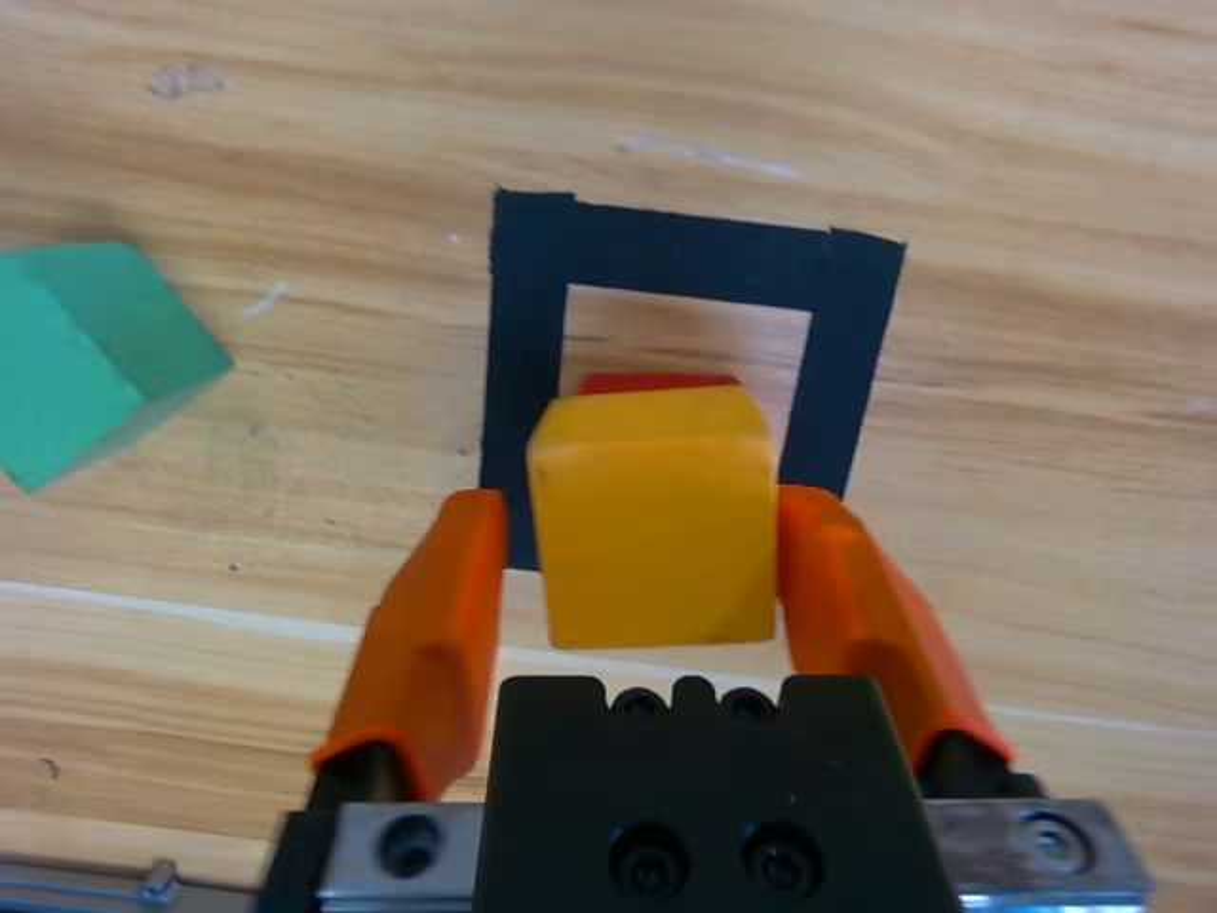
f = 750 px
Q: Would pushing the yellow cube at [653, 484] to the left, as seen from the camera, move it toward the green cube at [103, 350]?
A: yes
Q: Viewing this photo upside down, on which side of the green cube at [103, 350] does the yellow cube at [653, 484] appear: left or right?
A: left
